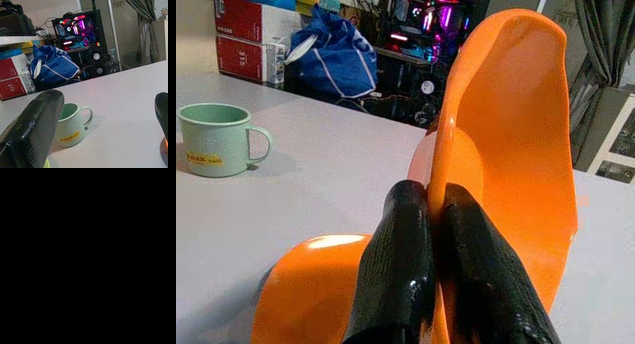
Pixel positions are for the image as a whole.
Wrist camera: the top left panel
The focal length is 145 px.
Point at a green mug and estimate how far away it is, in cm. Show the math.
Position in the image: (71, 122)
Edge pixels: (66, 147), (79, 107)
Size in pixels = √((79 - 66)² + (147 - 107)²) = 42 px
True size ≈ 9.6 cm
Distance = focal length × true size / size in pixels = 145 × 9.6 / 42 = 33.1 cm
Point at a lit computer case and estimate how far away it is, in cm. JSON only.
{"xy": [77, 30], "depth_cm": 126.1}
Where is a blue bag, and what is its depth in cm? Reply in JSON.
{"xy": [52, 67], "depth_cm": 82.8}
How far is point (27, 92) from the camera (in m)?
0.791
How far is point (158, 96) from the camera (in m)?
0.100
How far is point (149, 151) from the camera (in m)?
0.271
